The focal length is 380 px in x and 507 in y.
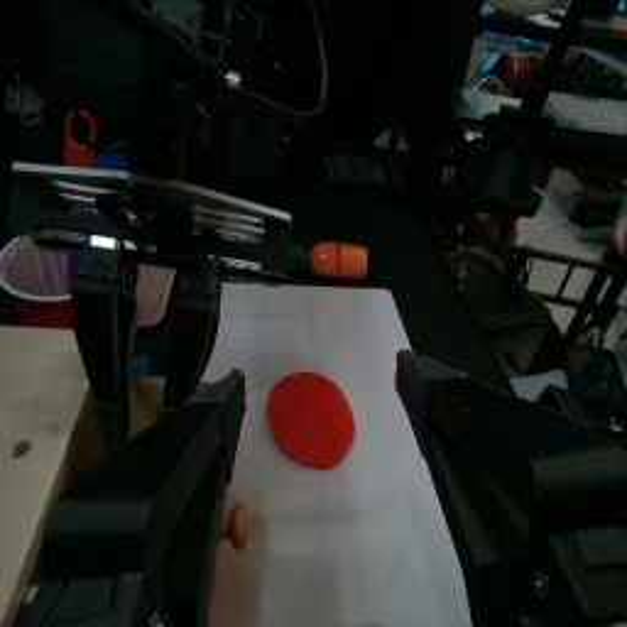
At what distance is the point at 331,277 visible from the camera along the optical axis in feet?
1.519

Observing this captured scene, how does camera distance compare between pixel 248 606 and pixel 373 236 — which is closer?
pixel 248 606

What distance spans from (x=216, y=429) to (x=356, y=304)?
13.56 inches

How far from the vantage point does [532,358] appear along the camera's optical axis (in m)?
0.784

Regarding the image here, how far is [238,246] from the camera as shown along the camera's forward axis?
0.684 ft

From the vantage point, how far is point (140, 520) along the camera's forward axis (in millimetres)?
70

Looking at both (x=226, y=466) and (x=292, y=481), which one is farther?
(x=292, y=481)

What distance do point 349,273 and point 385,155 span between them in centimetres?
31.5

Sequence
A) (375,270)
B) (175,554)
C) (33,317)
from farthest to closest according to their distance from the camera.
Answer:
(375,270) > (33,317) > (175,554)

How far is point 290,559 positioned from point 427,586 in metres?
0.096

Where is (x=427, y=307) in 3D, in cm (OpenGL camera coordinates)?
(14.0, 0.7, -47.0)

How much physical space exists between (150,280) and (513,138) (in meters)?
0.555

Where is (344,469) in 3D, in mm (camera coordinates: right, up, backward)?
(25, -93, -309)

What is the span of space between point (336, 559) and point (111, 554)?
0.740 ft

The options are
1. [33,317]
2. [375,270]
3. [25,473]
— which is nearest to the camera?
[25,473]

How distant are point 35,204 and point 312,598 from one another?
236 millimetres

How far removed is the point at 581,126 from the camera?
75.1cm

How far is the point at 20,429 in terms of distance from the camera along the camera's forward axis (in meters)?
0.197

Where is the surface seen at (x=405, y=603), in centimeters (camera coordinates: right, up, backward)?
(6.2, -14.6, -25.6)

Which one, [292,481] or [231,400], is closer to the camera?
[231,400]

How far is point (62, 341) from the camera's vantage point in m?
0.236

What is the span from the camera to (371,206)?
608mm

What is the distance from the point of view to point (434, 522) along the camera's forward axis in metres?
0.292
